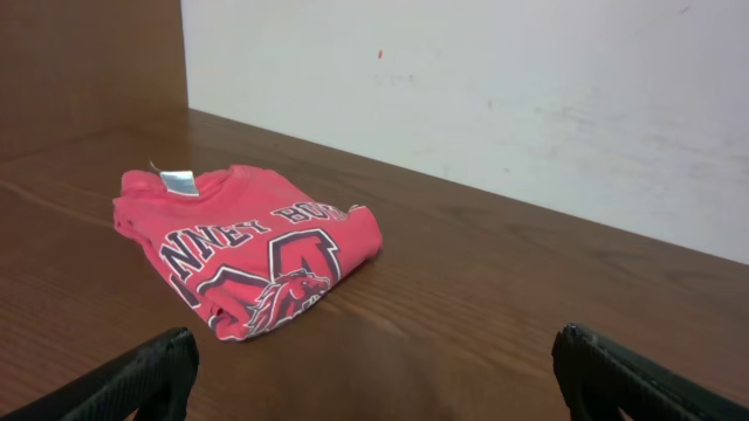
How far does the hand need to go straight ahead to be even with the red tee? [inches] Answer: Around 8.4 inches
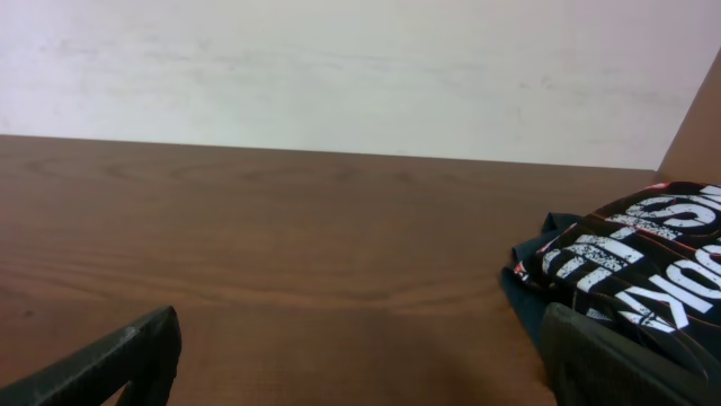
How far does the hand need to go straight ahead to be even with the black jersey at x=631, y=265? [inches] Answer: Around 5.3 inches
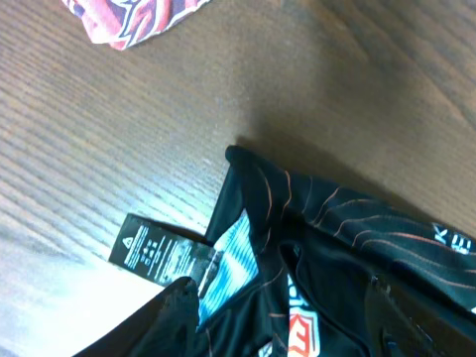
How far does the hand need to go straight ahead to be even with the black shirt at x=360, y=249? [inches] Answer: Around 3.2 inches
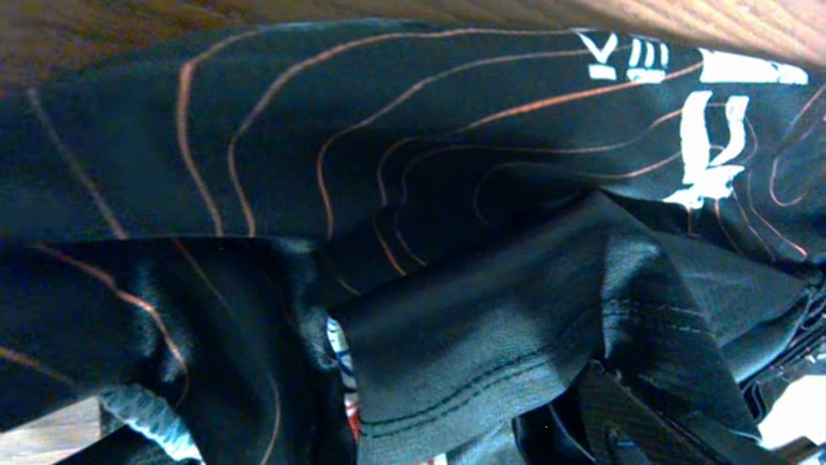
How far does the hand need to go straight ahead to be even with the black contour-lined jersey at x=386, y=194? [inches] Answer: Around 0.5 inches
